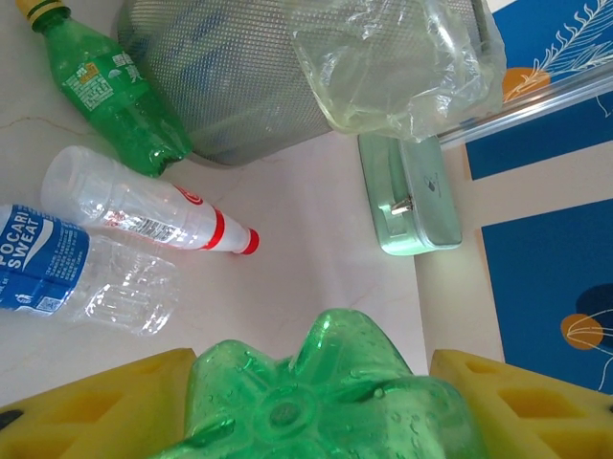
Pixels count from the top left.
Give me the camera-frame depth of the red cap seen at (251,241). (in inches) Roughly 15.9 inches
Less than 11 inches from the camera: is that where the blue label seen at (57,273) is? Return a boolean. True
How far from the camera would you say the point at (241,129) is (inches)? Roughly 13.7 inches
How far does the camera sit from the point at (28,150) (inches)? Roughly 11.2 inches
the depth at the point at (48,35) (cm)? Roughly 29.1 centimetres
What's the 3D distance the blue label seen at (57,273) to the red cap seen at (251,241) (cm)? Roughly 20.0 centimetres
